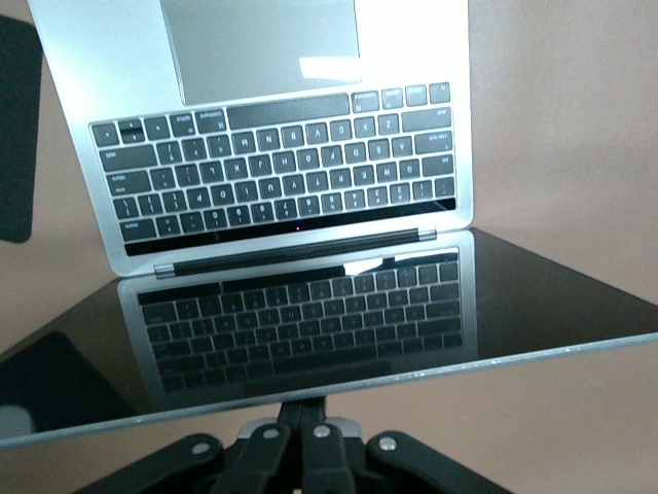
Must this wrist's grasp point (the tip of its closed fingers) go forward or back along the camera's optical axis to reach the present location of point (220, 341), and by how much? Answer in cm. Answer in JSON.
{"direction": "forward", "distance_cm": 2.8}

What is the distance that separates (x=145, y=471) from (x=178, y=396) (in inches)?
2.02

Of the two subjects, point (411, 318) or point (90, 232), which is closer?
point (411, 318)

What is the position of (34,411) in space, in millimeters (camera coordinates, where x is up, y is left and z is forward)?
(-61, 113, 150)

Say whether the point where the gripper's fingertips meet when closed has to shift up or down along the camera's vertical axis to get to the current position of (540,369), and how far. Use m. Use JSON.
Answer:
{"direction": "down", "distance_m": 0.056}

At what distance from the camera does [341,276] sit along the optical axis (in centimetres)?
26.5

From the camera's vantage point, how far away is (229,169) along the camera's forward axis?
30.8 centimetres

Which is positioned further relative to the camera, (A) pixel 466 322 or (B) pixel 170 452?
(A) pixel 466 322

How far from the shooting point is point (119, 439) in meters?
0.369

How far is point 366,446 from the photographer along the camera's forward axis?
0.112 m

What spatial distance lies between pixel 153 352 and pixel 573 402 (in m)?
0.416

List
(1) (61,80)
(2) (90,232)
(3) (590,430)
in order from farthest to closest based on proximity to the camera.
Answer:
1. (3) (590,430)
2. (2) (90,232)
3. (1) (61,80)

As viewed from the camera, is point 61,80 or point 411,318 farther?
point 61,80

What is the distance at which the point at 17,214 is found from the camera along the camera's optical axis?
306 mm

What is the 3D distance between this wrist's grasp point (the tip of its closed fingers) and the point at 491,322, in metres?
0.088

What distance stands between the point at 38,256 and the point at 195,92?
0.602ft

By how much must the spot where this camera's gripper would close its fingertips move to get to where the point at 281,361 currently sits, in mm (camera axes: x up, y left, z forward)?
(16, 11, 3)

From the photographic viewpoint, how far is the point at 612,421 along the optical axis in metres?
0.422

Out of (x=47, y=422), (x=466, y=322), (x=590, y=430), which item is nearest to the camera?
(x=47, y=422)

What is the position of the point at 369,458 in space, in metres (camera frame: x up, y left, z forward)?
(-0.056, -0.010, 0.108)

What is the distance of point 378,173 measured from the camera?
32.1 centimetres

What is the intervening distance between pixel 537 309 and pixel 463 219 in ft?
0.552

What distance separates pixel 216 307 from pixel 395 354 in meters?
0.123

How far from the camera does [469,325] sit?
0.577ft

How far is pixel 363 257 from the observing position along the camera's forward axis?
298mm

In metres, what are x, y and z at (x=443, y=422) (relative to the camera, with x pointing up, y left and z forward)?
(-0.172, -0.112, 0.400)

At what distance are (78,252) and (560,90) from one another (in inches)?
16.27
